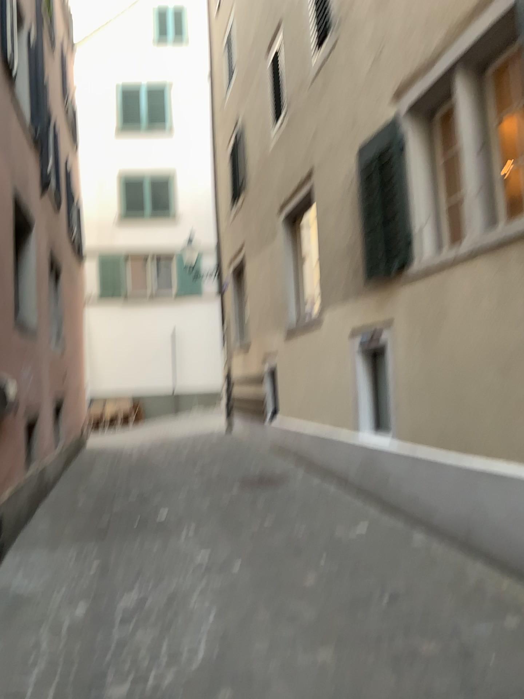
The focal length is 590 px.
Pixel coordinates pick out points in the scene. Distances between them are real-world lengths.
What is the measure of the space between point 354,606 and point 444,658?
2.35ft

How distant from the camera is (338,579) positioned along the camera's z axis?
3953mm

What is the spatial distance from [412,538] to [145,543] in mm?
2222

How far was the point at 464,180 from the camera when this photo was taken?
4.59 meters

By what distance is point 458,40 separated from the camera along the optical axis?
4324 millimetres

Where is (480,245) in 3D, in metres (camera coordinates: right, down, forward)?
(1.59, -0.75, 4.30)

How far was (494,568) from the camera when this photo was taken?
4.03 meters

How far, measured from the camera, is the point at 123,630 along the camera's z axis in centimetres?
338

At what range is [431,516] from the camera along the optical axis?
4887 millimetres

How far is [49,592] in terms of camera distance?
3957 millimetres

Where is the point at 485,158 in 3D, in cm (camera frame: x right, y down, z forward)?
(171, -145, 450)

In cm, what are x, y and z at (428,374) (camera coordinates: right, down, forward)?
(141, 23, 500)

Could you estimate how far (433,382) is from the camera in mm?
4922

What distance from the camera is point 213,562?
4418 mm

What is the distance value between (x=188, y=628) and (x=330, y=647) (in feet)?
2.77
